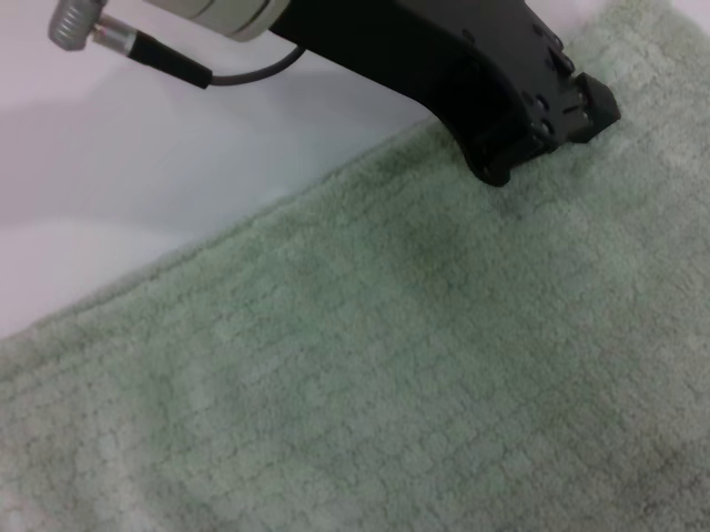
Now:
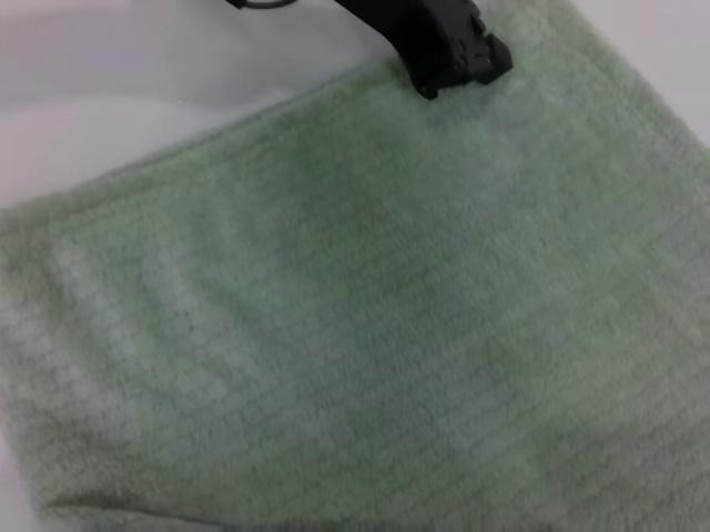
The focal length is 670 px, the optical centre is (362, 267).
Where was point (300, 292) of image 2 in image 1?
[307, 497]
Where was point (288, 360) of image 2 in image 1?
out of view
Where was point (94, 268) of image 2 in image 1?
[8, 472]
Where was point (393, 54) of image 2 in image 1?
[436, 122]
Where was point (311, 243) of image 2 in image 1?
[323, 412]
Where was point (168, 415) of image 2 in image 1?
out of view
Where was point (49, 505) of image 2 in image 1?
out of view
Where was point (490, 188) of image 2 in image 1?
[599, 307]
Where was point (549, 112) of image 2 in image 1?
[679, 181]
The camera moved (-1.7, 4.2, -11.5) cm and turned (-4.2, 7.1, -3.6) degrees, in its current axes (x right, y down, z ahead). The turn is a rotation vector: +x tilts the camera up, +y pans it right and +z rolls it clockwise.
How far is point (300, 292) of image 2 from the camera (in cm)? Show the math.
In image 1: (307, 497)
Lens distortion: small
Corrected for the turn = (307, 497) rotated by (4.2, -7.1, 3.6) degrees = (211, 441)
Parallax in y = 441 - 292 = 149 px
Pixels from centre = 441 - 267 = 174 px
Depth = (focal length * move down - pixels from centre * move ahead) / parallax = (670 * 4.2 - 174 * (-11.5)) / 149 = (2814 - (-2001)) / 149 = 4815 / 149 = 32.3 cm
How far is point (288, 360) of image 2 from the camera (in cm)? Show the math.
In image 1: out of view, so can't triangulate
Estimated depth: about 31.0 cm
